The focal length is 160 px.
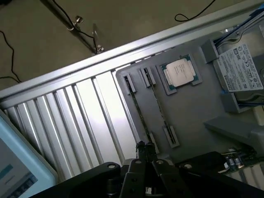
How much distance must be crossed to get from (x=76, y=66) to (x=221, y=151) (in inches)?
11.88

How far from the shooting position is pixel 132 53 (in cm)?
30.2

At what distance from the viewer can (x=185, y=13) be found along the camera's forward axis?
1144 millimetres

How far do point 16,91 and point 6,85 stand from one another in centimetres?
113.4

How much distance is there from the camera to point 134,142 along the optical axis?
0.299 metres

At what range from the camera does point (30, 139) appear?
30.4cm

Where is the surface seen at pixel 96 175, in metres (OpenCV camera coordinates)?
(-0.020, 0.042, 0.090)

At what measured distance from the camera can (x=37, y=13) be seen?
118.7 centimetres

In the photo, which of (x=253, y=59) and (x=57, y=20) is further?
(x=57, y=20)

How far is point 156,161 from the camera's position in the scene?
4.31 inches

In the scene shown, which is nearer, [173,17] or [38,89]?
[38,89]

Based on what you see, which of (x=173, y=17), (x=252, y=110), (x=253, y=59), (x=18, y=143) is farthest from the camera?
(x=173, y=17)

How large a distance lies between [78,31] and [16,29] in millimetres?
1023

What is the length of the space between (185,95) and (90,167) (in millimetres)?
218

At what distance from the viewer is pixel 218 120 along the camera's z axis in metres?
0.265

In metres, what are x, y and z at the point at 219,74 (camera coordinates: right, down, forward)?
(0.148, -0.044, 0.271)

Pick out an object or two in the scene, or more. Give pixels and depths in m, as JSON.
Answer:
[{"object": "processor chip", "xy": [179, 72], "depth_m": 0.274}, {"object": "grey tray", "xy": [194, 110], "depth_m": 0.286}]

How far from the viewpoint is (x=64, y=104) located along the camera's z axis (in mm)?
303
